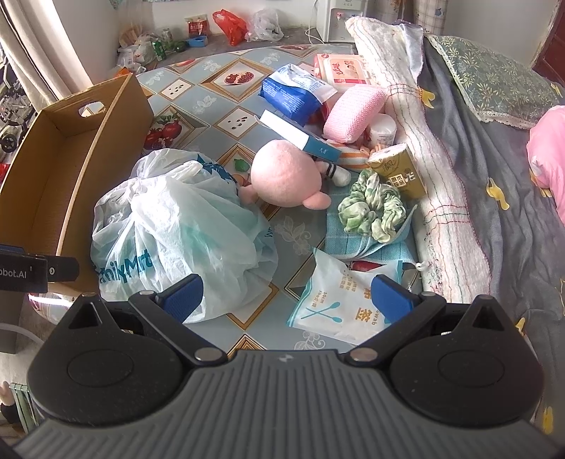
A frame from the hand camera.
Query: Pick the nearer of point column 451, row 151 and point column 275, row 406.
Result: point column 275, row 406
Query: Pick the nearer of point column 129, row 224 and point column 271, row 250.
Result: point column 129, row 224
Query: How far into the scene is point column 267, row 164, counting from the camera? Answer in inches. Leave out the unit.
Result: 12.8
